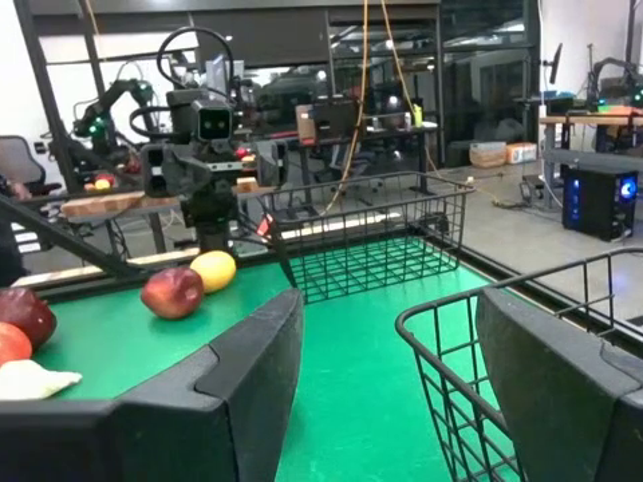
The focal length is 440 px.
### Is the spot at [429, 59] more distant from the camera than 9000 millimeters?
No

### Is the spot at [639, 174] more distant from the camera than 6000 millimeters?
No

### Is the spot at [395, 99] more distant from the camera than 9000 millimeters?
No

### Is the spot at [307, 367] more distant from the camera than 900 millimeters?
No

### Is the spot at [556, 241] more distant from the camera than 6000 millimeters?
No

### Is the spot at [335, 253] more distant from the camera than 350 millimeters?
Yes

